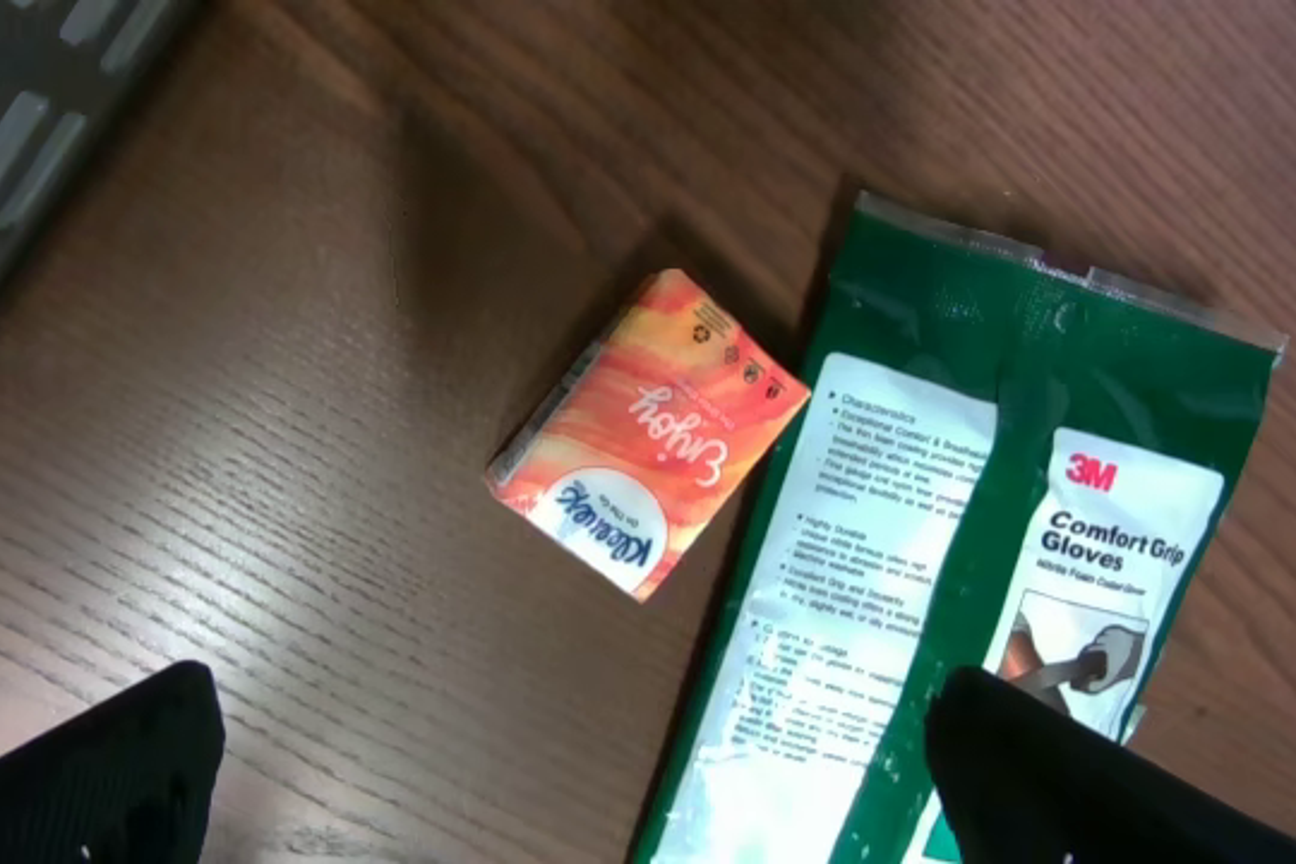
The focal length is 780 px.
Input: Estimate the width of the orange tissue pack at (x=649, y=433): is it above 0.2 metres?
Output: No.
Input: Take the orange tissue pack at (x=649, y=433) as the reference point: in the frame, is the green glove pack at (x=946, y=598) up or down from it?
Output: Down.
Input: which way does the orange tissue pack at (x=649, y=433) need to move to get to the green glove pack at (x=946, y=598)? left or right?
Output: Right.
